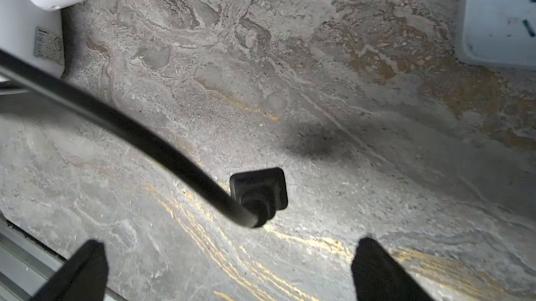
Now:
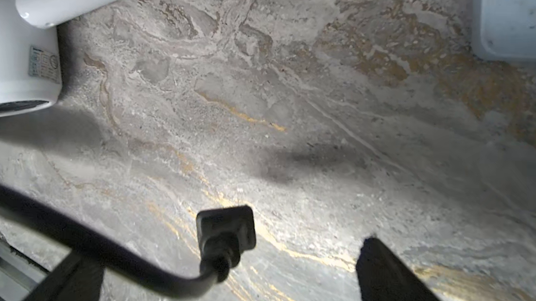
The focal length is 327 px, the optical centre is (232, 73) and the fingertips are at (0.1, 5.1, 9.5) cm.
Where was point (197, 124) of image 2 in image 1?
[195, 111]
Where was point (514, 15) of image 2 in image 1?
[493, 24]
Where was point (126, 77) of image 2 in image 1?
[128, 63]
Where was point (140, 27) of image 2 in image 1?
[144, 15]
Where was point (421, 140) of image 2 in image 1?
[404, 135]
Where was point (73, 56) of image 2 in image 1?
[76, 40]
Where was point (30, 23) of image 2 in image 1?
[36, 4]
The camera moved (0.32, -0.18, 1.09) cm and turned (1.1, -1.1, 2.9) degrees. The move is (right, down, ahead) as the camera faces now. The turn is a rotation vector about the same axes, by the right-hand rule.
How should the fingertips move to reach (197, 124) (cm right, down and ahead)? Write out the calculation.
Match in image 1: (195, 111)
Lens distortion: small
Without the rotation = (195, 111) rotated by (-1.1, 1.1, -2.9) degrees = (203, 119)
Disparity in x = 203 − 197 = 6 px, too small to triangulate
Depth ≈ 22.3 cm
Right of the camera ≈ -2.4 cm
Down from the camera ≈ 3.3 cm
Offset = (right, down, depth) − fingertips = (-2.4, 3.3, 22.3) − (0.1, 5.1, 9.5) = (-2.5, -1.8, 12.8) cm
Between the fingers? no
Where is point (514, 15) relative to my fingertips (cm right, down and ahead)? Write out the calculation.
Match in image 1: (493, 24)
Lens distortion: small
Without the rotation = (493, 24) rotated by (-1.1, 1.1, -2.9) degrees = (500, 16)
Disparity in x = 500 − 514 = -14 px
Pixels from centre = 500 − 232 = 268 px
Depth = (focal length × move right − pixels from centre × move ahead) ÷ disparity = (327 × 0.32 − 268 × 1.09) ÷ (-14) = (104.64 − 292.12) ÷ (-14) = -187.48 ÷ (-14) = 13.4 cm
Right of the camera ≈ 11.6 cm
Down from the camera ≈ -2.2 cm
Offset = (right, down, depth) − fingertips = (11.6, -2.2, 13.4) − (0.1, 5.1, 9.5) = (11.5, -7.3, 3.9) cm
Between the fingers? no
